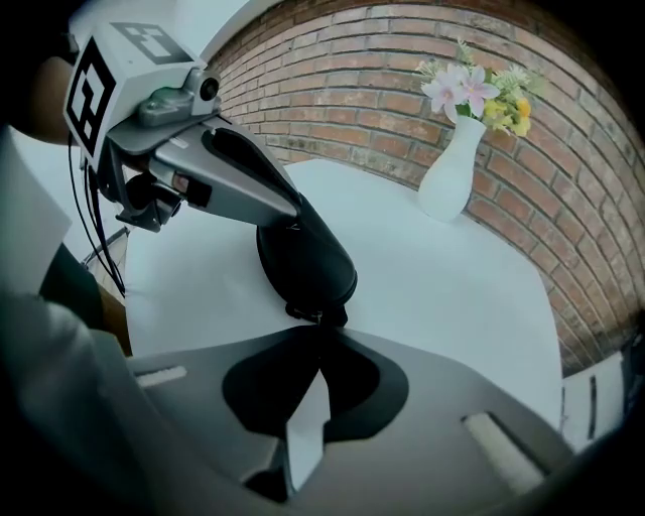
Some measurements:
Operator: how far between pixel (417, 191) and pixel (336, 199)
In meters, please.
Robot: roughly 0.265 meters
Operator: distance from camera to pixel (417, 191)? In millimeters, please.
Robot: roughly 374 millimeters
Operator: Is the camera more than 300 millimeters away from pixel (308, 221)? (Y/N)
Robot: N
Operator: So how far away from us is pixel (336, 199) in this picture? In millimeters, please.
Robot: roughly 290 millimeters
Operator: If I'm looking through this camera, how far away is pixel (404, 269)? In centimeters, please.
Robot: roughly 17.6 centimeters
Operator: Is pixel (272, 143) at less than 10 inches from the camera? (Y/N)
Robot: N
